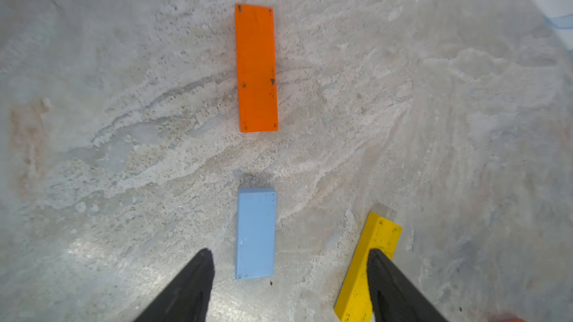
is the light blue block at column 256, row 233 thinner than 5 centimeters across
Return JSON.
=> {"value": true}
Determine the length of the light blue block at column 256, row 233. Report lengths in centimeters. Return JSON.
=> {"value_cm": 6.4}
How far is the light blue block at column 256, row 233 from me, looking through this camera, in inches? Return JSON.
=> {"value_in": 6.6}
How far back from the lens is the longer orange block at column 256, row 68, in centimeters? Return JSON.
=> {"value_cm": 16.7}
